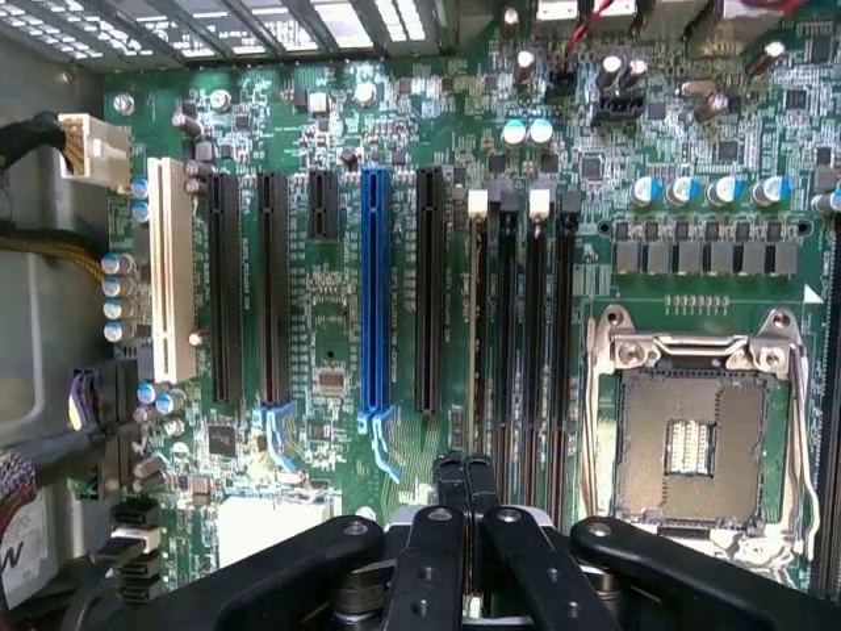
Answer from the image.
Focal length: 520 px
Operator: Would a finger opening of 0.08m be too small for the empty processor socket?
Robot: Nope
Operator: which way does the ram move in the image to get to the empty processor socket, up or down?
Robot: Down
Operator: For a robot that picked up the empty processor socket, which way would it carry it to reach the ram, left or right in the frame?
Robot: Left
